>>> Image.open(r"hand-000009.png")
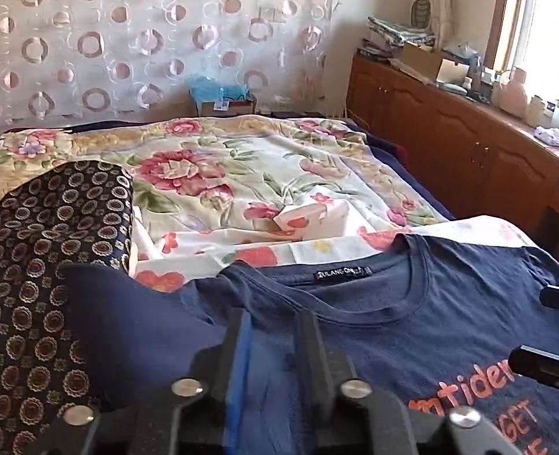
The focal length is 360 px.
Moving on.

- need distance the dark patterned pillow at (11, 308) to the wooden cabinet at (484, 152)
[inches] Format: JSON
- {"result_in": 64.2}
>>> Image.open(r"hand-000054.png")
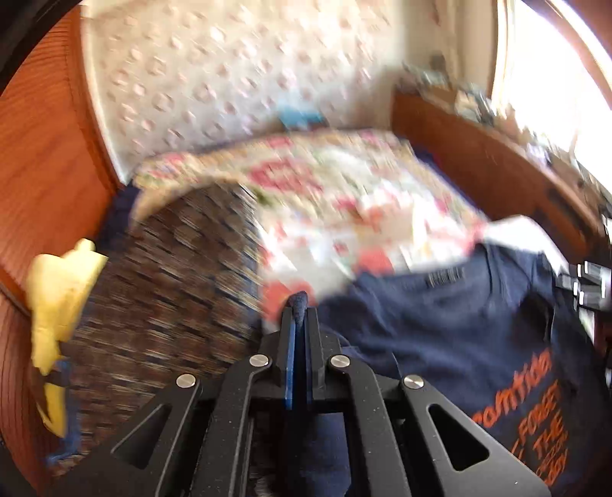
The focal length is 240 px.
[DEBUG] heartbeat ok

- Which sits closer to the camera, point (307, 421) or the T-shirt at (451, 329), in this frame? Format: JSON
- {"result": "point (307, 421)"}
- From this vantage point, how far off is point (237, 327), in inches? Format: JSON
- {"result_in": 4.8}
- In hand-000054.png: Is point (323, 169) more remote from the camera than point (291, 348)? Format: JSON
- {"result": true}
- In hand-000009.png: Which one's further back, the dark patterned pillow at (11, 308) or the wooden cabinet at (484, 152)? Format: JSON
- {"result": "wooden cabinet"}
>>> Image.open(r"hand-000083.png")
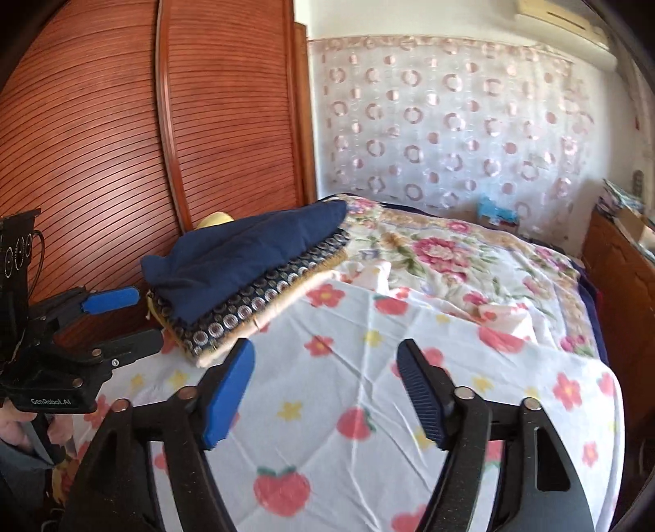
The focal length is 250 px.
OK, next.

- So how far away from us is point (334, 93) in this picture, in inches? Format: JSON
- {"result_in": 64.7}
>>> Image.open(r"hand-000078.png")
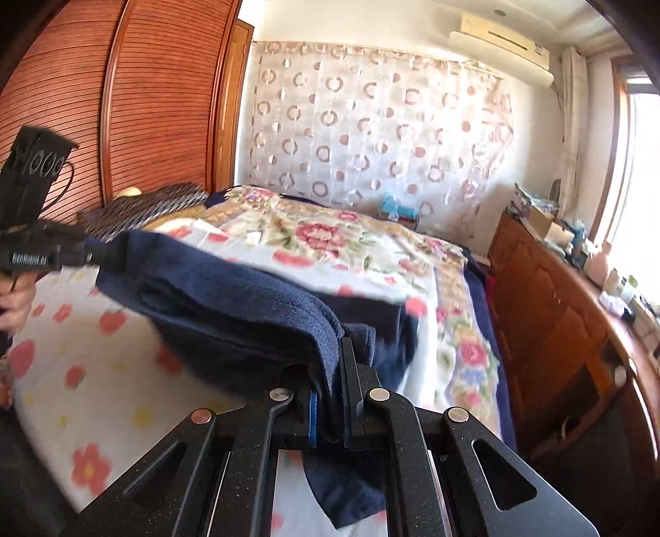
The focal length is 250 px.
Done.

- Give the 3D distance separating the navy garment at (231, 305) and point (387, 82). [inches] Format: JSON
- {"result_in": 84.6}
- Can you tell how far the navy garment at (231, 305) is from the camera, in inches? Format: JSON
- {"result_in": 4.4}
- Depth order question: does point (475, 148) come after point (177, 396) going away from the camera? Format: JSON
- {"result": true}
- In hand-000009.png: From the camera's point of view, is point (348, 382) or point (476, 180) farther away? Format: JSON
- {"result": "point (476, 180)"}
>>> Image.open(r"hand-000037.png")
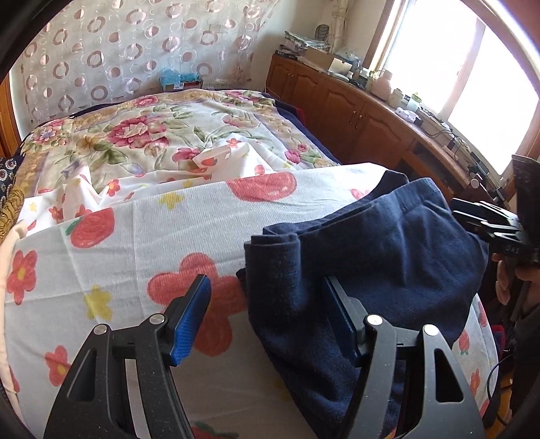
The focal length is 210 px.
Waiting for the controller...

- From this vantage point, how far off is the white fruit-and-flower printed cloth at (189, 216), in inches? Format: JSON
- {"result_in": 6.3}
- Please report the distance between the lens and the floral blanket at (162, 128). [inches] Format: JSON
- {"result_in": 26.7}
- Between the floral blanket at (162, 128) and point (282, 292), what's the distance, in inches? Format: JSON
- {"result_in": 32.3}
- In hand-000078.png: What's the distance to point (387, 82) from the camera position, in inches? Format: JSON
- {"result_in": 59.3}
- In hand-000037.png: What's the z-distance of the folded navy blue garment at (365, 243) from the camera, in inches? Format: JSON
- {"result_in": 4.7}
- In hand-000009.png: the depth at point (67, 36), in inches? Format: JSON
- {"result_in": 55.4}
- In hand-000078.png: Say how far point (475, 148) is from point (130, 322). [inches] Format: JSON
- {"result_in": 86.3}
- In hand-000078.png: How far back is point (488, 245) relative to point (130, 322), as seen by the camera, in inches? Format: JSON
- {"result_in": 66.6}
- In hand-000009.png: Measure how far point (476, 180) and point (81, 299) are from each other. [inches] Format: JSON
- {"result_in": 63.3}
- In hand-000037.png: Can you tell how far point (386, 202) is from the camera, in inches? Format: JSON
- {"result_in": 5.1}
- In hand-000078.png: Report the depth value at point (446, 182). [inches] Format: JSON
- {"result_in": 69.6}
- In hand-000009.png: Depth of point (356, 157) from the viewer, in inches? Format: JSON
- {"result_in": 49.0}
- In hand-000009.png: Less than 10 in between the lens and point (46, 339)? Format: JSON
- {"result": true}
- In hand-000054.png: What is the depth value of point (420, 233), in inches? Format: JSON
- {"result_in": 20.4}
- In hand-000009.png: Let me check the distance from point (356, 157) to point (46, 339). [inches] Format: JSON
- {"result_in": 47.2}
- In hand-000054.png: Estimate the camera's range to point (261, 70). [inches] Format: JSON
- {"result_in": 51.4}
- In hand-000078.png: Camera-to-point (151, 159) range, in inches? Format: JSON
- {"result_in": 33.2}
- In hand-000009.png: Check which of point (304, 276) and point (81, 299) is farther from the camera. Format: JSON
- {"result": "point (304, 276)"}
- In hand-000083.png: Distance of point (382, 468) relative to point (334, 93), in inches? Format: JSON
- {"result_in": 87.6}
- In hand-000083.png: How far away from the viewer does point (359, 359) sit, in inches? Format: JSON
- {"result_in": 12.2}
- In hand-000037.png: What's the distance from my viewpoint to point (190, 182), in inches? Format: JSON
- {"result_in": 19.1}
